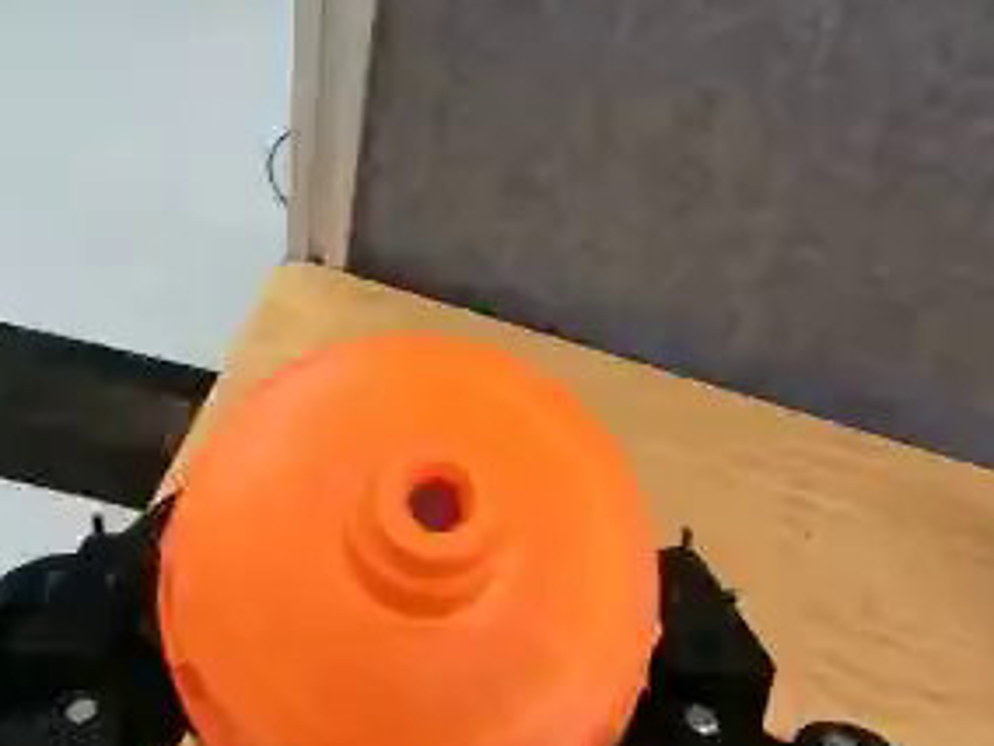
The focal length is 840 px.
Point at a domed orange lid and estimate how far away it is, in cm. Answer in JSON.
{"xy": [407, 604], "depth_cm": 10.6}
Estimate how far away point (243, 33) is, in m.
1.950
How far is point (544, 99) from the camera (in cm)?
48.1
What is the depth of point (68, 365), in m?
1.343
